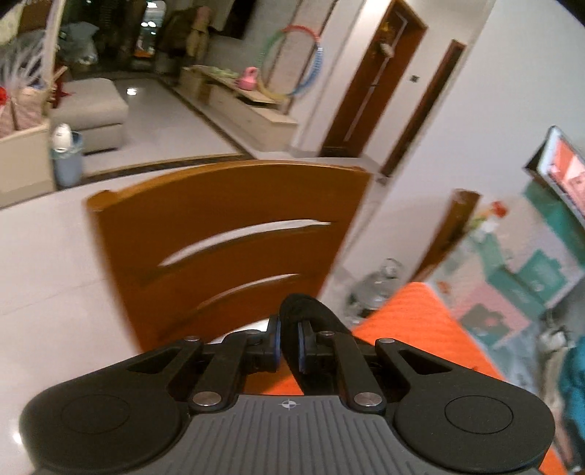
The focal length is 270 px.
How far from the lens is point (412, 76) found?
2.326 metres

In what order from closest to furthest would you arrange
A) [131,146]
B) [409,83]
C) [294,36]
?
[131,146], [294,36], [409,83]

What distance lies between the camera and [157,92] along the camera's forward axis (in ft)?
8.091

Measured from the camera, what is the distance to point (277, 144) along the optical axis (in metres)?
2.395

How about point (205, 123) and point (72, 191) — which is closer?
point (72, 191)

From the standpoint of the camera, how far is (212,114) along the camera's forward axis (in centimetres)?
243.6

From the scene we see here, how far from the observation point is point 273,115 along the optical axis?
2.358 m

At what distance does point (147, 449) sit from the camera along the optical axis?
4.0 centimetres

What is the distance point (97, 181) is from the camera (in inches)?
52.98

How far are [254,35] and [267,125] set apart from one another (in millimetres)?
1221

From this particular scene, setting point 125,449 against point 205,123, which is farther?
point 205,123

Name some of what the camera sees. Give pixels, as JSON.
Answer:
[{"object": "wooden chair", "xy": [226, 234]}]

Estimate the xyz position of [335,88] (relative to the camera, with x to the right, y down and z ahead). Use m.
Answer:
(0.440, -1.546, 2.191)

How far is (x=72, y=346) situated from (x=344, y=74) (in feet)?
9.064

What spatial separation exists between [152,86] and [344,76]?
2268 mm

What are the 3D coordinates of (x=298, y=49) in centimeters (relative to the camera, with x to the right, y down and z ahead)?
(9.9, -190.7, 201.9)

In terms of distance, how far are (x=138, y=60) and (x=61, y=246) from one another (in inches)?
148.71

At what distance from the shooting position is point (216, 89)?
7.861 feet
